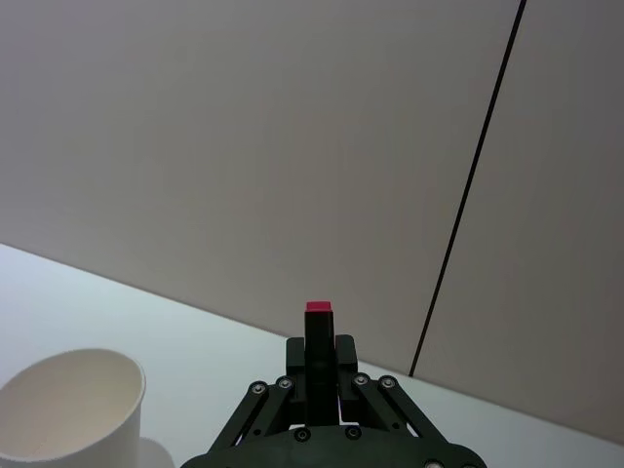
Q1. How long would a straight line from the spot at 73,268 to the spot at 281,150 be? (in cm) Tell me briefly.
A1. Best guess: 38 centimeters.

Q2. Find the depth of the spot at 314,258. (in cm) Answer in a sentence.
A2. The spot at 314,258 sits about 44 centimeters away.

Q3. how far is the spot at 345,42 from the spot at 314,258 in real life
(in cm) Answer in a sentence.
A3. It comes to 22 centimeters.

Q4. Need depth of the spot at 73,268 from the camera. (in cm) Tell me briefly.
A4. Maybe 56 centimeters.

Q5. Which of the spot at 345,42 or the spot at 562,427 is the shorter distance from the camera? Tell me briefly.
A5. The spot at 345,42, it seems.

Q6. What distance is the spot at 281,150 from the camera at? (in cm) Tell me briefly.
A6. Approximately 40 centimeters.

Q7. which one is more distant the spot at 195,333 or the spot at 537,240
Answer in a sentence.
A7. I'd go with the spot at 195,333.

